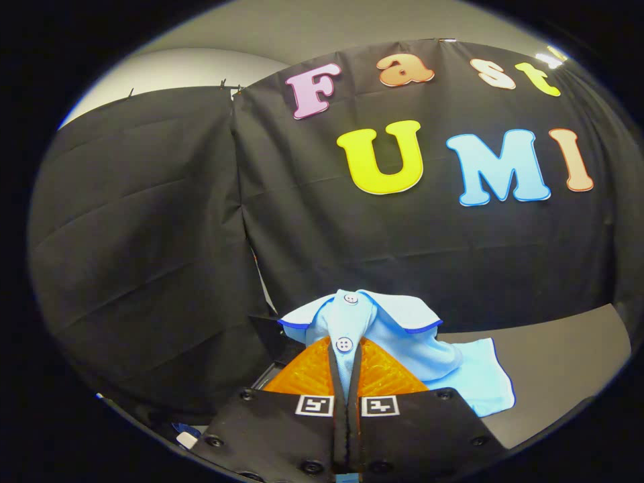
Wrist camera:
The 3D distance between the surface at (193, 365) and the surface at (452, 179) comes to 132.5 cm.
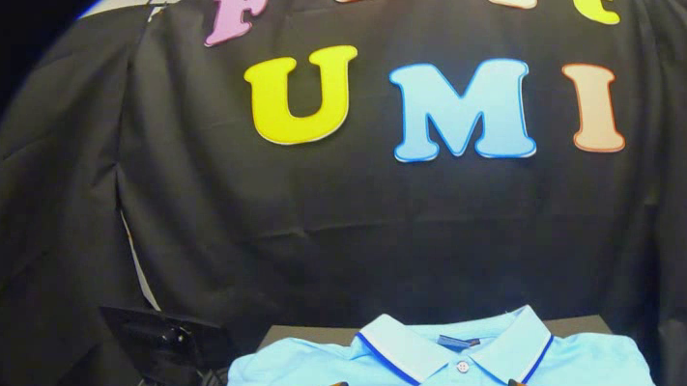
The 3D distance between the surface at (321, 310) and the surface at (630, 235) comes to 95.5 cm.
